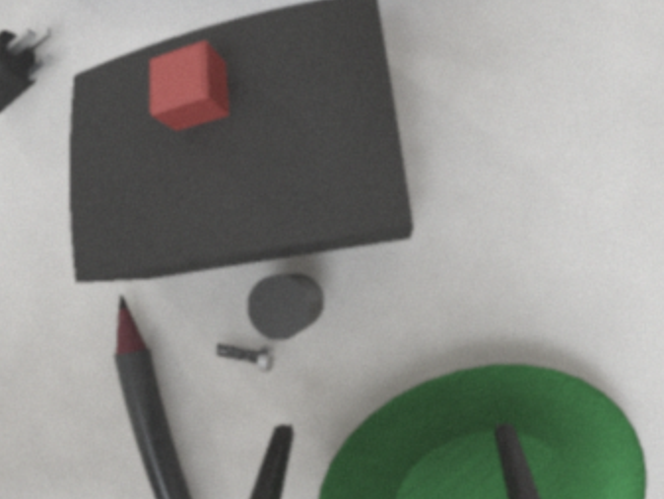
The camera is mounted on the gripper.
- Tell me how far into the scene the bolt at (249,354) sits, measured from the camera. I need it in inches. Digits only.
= 6.9
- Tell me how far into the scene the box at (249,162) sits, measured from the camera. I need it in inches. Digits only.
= 5.1
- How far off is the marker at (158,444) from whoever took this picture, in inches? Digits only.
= 6.9
